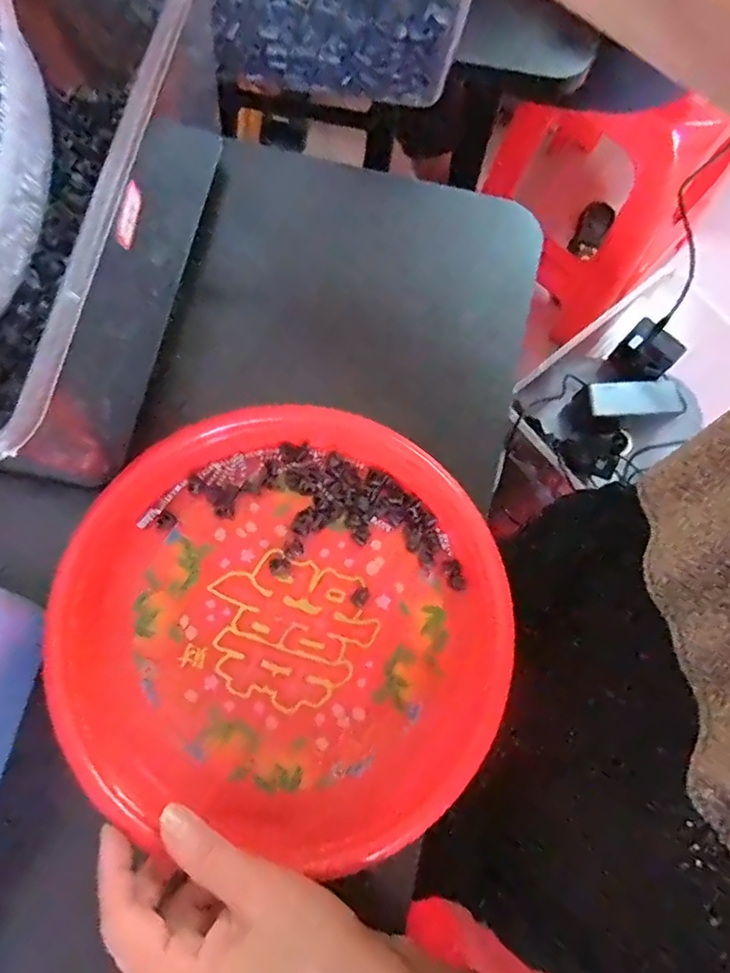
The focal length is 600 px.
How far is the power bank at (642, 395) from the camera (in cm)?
80.4
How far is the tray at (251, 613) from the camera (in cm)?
33.5
